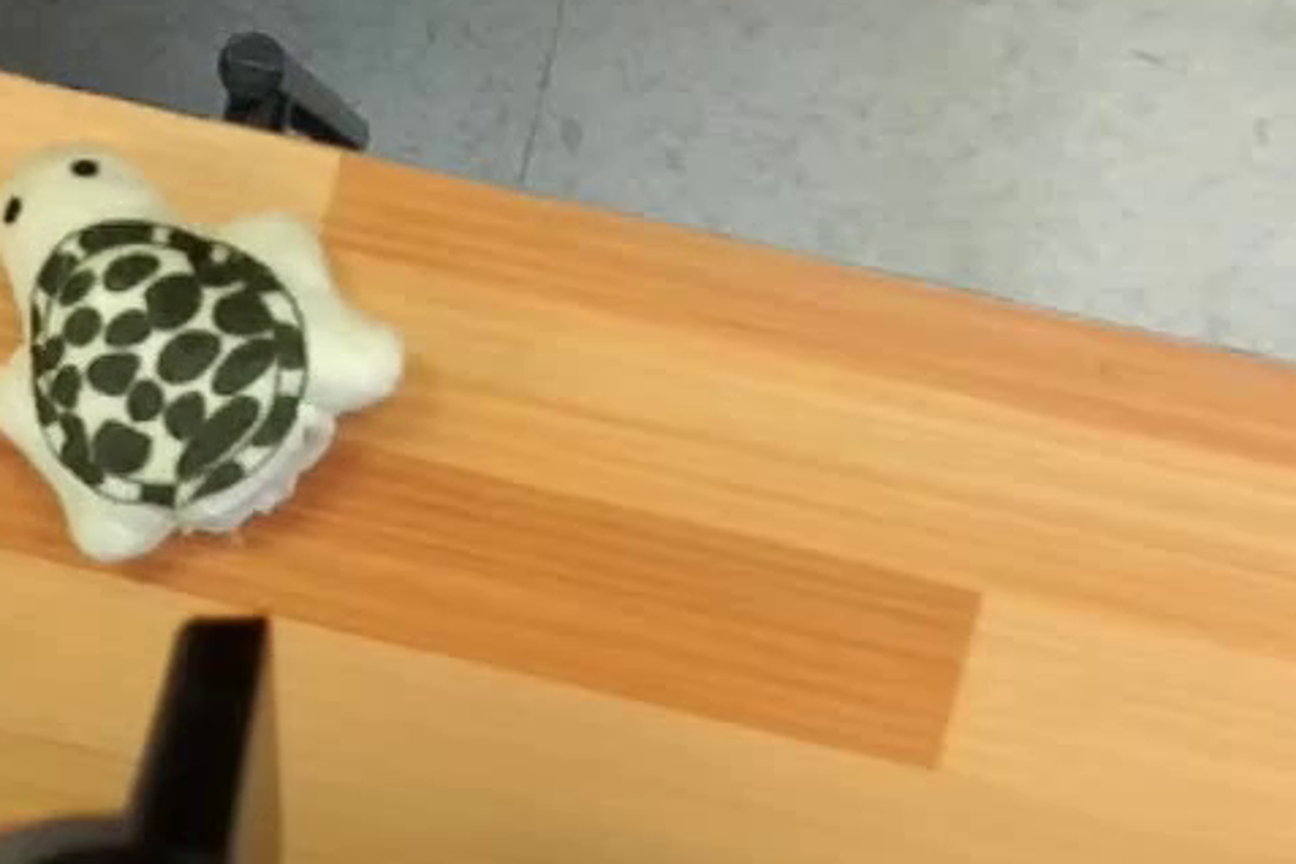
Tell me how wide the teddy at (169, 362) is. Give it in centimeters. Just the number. 6.1
